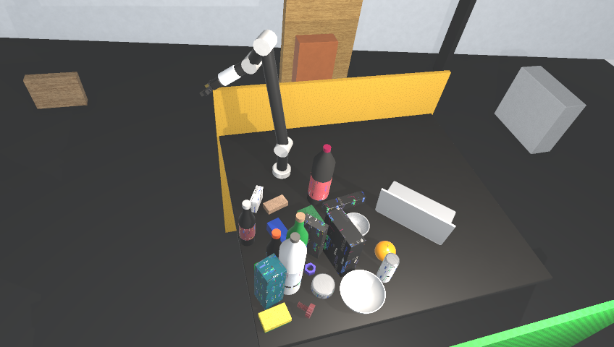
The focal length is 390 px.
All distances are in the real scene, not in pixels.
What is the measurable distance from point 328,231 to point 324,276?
0.162 m

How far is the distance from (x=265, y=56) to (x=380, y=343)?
1.651 m

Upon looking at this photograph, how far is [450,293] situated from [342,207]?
1.727ft

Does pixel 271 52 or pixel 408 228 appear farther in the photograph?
pixel 408 228

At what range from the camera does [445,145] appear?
201.7 centimetres

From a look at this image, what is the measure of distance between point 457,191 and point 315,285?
854 mm

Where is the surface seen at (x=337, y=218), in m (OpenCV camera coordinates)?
(0.108, 0.159, 1.365)

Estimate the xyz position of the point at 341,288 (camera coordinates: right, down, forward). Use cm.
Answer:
(12.2, 40.9, 137.5)

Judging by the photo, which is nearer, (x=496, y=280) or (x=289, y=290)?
(x=289, y=290)

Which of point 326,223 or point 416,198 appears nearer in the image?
point 326,223

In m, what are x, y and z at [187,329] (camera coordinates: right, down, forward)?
(-0.637, 0.835, 2.079)

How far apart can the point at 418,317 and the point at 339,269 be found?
109.4cm

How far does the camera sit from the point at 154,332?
2.052 metres

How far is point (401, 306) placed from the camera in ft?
4.579

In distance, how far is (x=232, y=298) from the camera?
2219 mm

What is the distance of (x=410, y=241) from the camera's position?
5.215 feet

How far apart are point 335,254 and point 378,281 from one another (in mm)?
181

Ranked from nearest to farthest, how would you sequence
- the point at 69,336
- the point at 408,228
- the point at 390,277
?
the point at 390,277 → the point at 408,228 → the point at 69,336

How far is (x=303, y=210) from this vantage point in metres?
1.589

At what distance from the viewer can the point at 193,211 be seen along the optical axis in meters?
2.591

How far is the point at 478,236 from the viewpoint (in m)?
1.645

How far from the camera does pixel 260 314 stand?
1.297m

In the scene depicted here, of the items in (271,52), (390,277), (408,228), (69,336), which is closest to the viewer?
(271,52)
